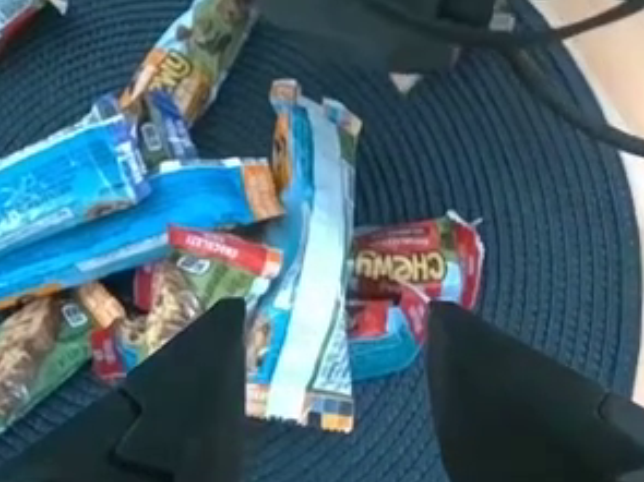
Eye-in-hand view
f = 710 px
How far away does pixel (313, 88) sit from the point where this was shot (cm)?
30.5
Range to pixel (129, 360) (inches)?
9.9
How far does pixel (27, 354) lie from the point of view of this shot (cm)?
25.8
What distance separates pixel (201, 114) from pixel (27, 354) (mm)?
118
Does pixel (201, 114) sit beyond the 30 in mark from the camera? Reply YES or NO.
NO
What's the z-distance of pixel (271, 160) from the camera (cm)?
29.6
